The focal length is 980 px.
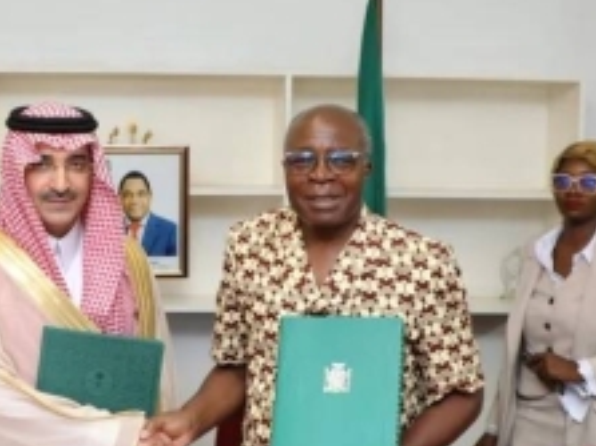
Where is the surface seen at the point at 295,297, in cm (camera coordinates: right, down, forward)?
(-1, 15, 194)

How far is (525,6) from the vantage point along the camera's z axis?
4.11 meters

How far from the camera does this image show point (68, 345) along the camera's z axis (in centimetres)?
197

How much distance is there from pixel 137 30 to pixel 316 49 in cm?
71

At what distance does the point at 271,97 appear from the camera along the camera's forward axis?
13.0 ft

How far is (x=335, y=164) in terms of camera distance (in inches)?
73.9

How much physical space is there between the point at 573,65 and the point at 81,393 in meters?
2.82

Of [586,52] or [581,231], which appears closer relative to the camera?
[581,231]

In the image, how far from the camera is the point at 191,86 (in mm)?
3896

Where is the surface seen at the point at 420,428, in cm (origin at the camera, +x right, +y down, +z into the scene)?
(24, 41, 196)

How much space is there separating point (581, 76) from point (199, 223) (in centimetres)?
161

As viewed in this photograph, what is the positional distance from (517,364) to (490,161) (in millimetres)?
1129

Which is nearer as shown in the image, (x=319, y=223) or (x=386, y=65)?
(x=319, y=223)

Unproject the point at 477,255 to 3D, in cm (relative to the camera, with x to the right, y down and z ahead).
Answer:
(72, 14, 417)

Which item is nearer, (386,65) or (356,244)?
(356,244)

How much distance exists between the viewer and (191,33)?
3.87 metres

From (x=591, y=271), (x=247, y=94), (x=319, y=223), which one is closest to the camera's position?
(x=319, y=223)

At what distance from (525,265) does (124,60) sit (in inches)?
66.2

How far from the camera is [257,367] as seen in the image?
1.99 metres

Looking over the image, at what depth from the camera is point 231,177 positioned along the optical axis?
395 cm

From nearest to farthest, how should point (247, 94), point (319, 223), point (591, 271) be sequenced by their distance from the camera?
point (319, 223) → point (591, 271) → point (247, 94)

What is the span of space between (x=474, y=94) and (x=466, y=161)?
0.27m

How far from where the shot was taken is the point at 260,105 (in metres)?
3.96
